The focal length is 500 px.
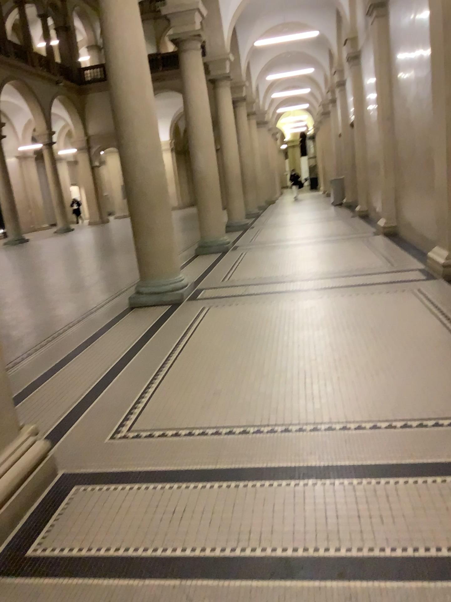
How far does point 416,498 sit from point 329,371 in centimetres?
151

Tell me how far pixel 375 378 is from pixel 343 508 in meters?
1.43

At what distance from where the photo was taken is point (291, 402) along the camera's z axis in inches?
124

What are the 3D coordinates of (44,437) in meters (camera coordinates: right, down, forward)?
(-1.09, 0.87, 3.04)

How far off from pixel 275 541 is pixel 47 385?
2.57 meters

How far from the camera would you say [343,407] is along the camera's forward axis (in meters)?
3.04

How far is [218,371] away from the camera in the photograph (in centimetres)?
384

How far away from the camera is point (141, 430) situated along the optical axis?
302 cm

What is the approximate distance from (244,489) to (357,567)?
2.13 ft

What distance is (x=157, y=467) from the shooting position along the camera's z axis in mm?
2574

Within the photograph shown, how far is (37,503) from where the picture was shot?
7.83 feet

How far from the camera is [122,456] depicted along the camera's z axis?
2736mm

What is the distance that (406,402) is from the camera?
3012 mm

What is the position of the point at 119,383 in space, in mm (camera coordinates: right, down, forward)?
(-809, 686, 3861)

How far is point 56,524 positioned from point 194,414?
112 centimetres

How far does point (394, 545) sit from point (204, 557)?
0.71 metres

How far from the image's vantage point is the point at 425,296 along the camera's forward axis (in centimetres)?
477

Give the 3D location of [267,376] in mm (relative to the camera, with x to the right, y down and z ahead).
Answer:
(314, 592, 3615)
